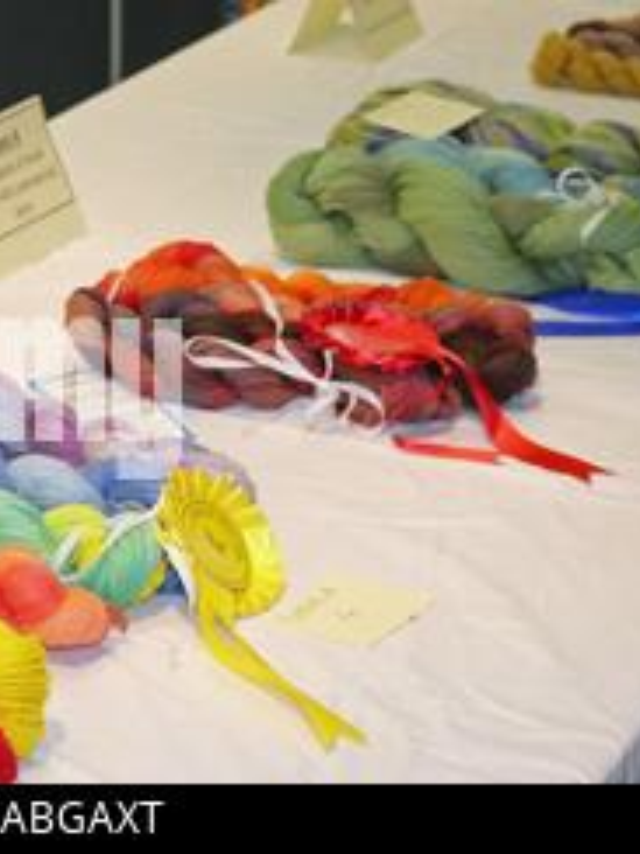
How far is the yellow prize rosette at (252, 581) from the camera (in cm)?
157.5
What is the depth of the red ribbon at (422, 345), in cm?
183.1
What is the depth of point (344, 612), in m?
1.563
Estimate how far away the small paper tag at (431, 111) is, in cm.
228.3
